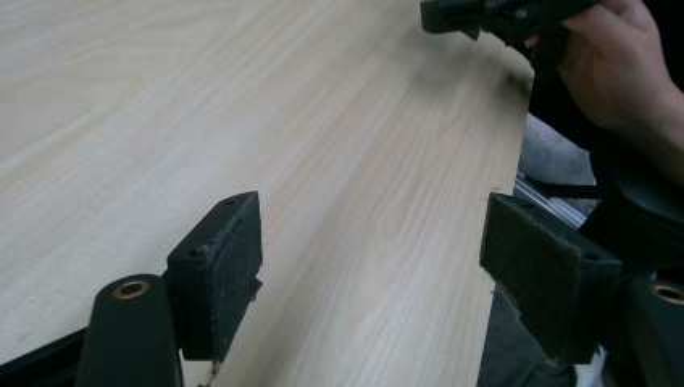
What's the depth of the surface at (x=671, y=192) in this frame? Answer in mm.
320
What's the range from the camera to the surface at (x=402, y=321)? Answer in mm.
175
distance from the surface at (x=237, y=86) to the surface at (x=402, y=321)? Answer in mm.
165
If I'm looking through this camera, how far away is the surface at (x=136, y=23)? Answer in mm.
210
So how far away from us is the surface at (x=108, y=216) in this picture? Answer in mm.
148
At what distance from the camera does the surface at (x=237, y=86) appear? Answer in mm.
213
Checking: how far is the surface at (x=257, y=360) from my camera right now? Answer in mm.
142
